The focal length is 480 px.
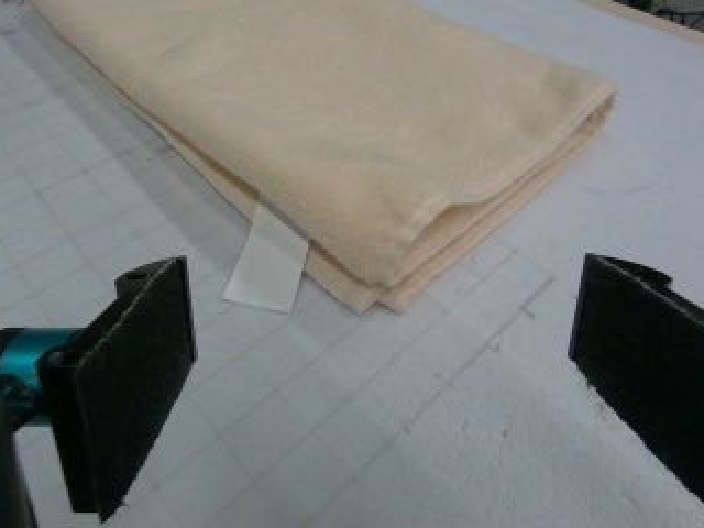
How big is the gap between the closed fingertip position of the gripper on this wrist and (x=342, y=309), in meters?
0.076

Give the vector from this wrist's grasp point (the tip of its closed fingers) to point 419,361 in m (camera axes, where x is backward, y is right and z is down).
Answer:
(-0.061, 0.020, 0.029)

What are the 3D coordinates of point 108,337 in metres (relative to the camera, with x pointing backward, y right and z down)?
(-0.069, -0.036, 0.011)

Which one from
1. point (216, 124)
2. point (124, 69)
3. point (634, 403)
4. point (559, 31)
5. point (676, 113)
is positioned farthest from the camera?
point (559, 31)

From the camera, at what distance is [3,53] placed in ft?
0.983

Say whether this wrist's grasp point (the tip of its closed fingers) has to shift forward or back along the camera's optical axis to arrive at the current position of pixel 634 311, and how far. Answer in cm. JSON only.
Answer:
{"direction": "back", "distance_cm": 2.7}

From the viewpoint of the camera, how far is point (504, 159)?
213 millimetres

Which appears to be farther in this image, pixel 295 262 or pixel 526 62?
pixel 526 62

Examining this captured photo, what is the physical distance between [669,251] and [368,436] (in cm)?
15.9

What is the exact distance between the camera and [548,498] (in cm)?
14.7

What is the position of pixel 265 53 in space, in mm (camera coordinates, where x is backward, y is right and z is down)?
(-263, -49, -117)

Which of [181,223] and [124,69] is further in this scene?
[124,69]

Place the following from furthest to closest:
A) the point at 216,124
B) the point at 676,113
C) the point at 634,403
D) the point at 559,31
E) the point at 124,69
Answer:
1. the point at 559,31
2. the point at 676,113
3. the point at 124,69
4. the point at 216,124
5. the point at 634,403

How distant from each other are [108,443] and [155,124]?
0.691ft

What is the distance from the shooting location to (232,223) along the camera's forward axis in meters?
0.213

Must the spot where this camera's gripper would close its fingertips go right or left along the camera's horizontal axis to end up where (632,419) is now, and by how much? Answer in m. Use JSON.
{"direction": "right", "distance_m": 0.046}

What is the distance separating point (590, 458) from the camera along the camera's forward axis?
15.5 cm

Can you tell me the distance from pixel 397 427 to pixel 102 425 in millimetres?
109

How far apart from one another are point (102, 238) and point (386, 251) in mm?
126

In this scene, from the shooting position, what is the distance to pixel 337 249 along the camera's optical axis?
0.580 feet

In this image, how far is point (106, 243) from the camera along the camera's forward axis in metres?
0.202

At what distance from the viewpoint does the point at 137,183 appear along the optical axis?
22.6 centimetres

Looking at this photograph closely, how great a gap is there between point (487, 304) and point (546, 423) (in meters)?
0.049

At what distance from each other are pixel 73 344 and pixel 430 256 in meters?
0.141

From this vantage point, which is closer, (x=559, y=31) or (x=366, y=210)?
(x=366, y=210)

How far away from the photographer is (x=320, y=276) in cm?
19.2

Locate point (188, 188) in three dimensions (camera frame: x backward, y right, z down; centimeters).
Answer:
(-22.6, -7.9, -3.6)
